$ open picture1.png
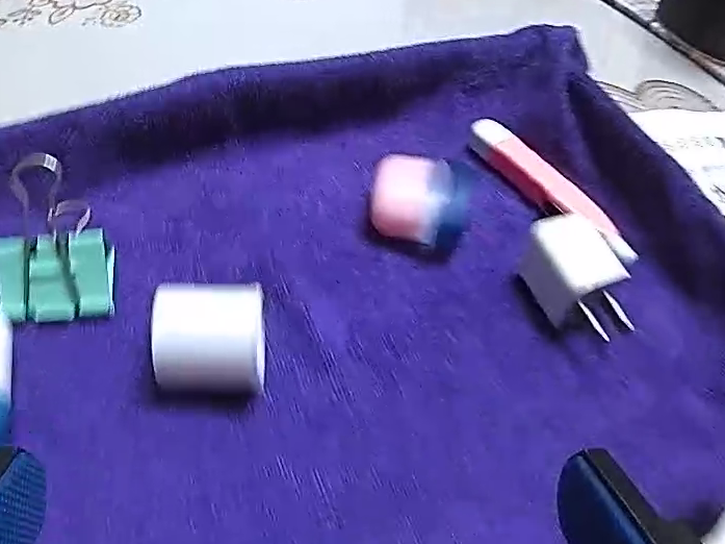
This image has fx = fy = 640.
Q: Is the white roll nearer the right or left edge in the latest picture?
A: left
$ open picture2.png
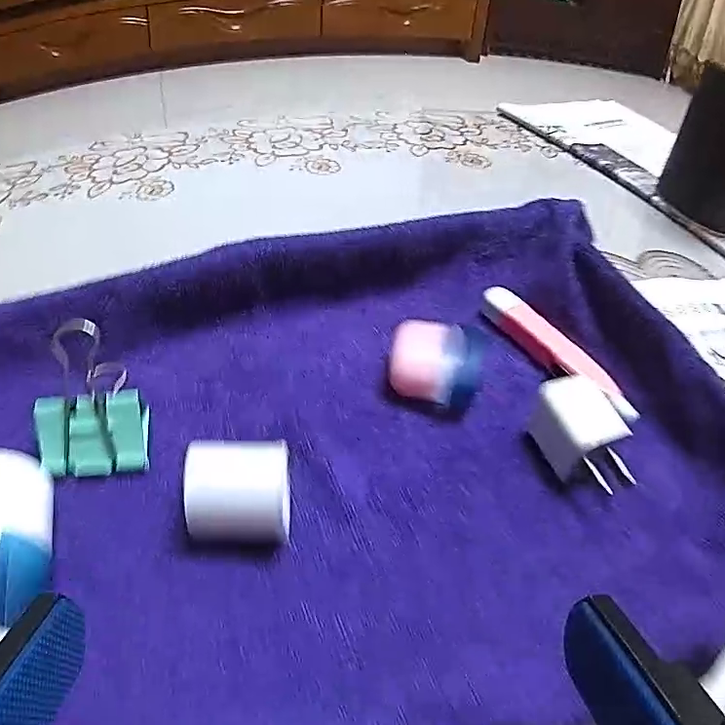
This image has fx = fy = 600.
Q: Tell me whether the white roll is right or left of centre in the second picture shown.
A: left
